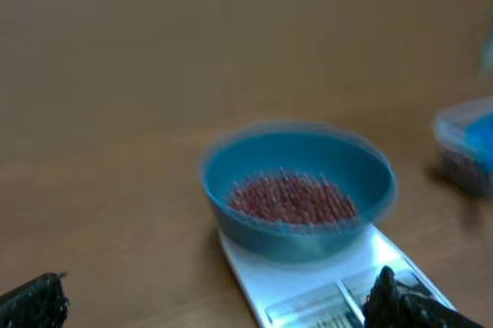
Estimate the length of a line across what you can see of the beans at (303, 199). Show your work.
Real size ≈ 12.2 cm
Edge pixels: (234, 191), (353, 205)
Size in pixels = √((353 − 234)² + (205 − 191)²) = 120 px
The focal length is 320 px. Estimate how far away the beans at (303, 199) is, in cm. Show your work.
Distance = focal length × real size / size in pixels = 320 × 12.2 / 120 = 32.5 cm
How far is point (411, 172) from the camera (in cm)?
45.9
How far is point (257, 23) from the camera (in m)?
0.566
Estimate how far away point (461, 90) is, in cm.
72.5
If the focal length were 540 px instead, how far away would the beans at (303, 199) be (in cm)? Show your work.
Distance = focal length × real size / size in pixels = 540 × 12.2 / 120 = 54.9 cm
